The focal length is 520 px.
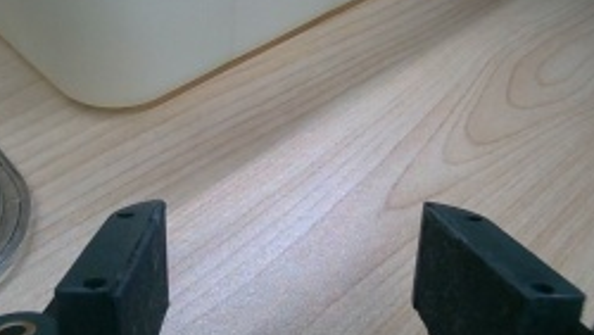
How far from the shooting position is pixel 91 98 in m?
0.17

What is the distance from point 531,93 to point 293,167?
0.336 feet

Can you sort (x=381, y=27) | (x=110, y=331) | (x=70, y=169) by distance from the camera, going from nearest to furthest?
1. (x=110, y=331)
2. (x=70, y=169)
3. (x=381, y=27)

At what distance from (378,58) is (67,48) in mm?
118

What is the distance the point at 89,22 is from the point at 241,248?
7.8 centimetres

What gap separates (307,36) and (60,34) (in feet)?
0.33

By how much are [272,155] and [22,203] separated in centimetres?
7.7

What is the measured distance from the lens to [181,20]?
0.16 meters

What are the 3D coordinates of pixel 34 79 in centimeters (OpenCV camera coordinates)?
(-9.5, -3.2, 18.1)

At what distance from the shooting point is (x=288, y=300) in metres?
0.13

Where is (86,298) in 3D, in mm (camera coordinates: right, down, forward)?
(-28, 17, 64)

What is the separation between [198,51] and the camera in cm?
17.6

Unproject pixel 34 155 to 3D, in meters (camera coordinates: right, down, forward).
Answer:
(-0.083, -0.004, 0.156)

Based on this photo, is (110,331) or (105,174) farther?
(105,174)

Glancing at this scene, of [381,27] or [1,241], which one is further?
[381,27]

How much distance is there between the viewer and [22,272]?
12.7 centimetres

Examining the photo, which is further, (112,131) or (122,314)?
(112,131)

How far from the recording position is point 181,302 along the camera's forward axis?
0.416 feet

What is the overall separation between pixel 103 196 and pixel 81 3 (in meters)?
0.05

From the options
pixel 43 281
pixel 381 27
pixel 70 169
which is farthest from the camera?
pixel 381 27

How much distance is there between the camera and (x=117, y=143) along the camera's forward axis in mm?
163

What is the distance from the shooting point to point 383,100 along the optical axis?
0.20 meters

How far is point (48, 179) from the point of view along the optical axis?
0.15 m
